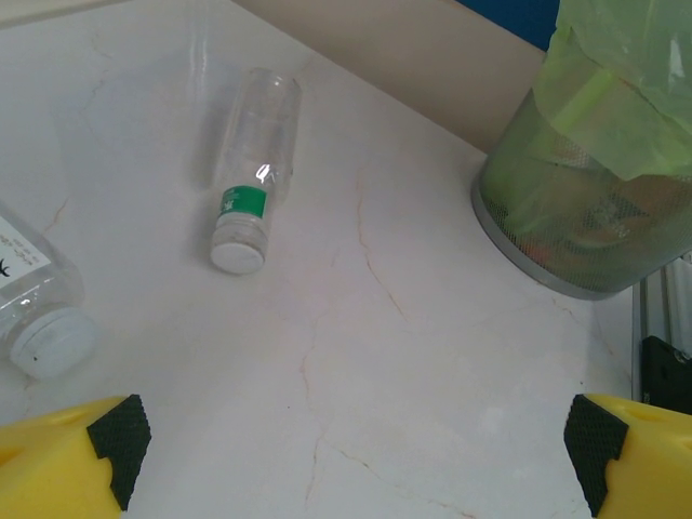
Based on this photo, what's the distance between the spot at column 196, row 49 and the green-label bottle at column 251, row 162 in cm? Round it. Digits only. 27
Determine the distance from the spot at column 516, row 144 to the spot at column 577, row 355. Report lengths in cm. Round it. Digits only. 21
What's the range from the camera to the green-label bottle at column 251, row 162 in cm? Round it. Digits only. 34
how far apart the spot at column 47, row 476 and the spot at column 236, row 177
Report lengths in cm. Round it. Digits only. 29
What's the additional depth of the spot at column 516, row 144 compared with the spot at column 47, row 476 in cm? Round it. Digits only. 36
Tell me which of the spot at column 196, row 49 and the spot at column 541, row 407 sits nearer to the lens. spot at column 541, row 407
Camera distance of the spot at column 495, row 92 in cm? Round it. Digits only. 57
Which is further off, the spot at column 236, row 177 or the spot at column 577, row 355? spot at column 577, row 355
